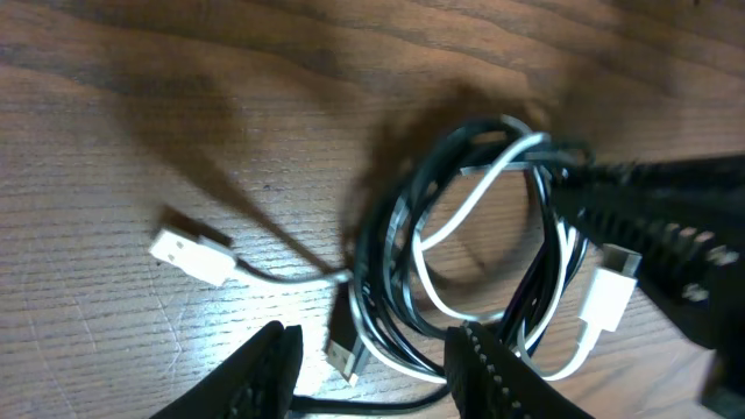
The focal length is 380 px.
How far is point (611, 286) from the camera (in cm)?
16.1
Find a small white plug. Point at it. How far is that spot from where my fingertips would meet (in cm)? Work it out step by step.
Where the fingertips would meet: at (371, 343), depth ≈ 9.5 cm
Small white plug: at (194, 254), depth ≈ 13.9 cm
Forward = object depth − fingertip depth = 13.9 − 9.5 = 4.4 cm
Right of the fingertips ≈ -6.5 cm
Down from the fingertips ≈ -1.7 cm
Straight-line distance = √(forward² + right² + down²) = √(4.4² + (-6.5)² + (-1.7)²) = 8.0 cm
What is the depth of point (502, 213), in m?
0.189
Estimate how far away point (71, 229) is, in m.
0.124
